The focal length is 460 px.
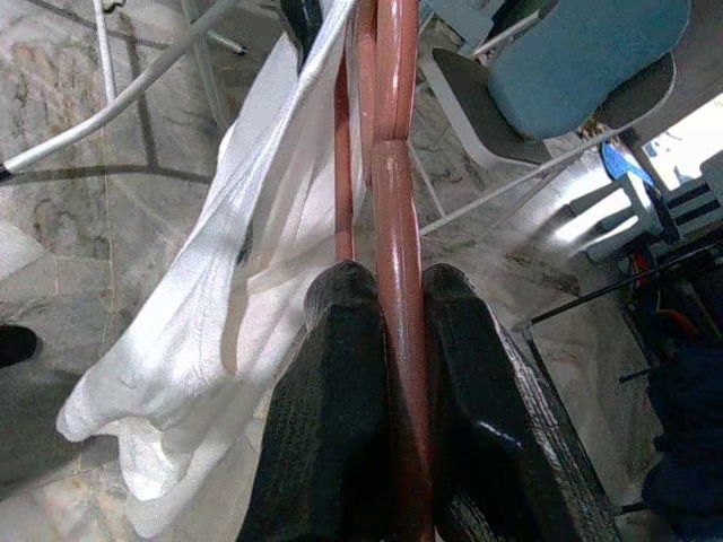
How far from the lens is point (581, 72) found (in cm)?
101.1

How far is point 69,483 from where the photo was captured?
685mm

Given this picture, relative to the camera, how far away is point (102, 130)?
3.133ft

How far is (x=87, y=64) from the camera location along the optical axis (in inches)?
40.12

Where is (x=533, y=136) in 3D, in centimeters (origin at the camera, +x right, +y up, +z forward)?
(40.3, 30.8, 107.5)

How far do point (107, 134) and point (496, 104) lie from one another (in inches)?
34.38

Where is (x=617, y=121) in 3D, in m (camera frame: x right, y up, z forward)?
(0.566, 0.324, 1.012)

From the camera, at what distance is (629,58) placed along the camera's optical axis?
38.39 inches

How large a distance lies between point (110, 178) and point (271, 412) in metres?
1.009

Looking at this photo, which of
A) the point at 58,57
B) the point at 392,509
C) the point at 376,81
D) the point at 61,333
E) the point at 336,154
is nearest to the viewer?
the point at 392,509

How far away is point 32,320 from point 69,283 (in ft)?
0.268

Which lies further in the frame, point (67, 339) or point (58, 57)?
point (58, 57)

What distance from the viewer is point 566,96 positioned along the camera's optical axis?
40.27 inches

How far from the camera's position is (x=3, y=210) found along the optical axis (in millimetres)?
802

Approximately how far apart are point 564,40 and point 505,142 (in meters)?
0.278

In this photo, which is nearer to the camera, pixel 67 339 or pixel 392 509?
pixel 392 509

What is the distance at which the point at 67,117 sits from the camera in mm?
936

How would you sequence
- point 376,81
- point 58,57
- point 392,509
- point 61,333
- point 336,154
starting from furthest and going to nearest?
point 58,57 > point 61,333 > point 336,154 > point 376,81 > point 392,509

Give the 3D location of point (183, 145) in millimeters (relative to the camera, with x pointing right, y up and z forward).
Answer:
(-409, 277, 1038)

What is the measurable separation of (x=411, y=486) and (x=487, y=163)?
3.326ft

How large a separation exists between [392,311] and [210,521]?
0.829 meters

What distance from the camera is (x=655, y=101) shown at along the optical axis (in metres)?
0.990
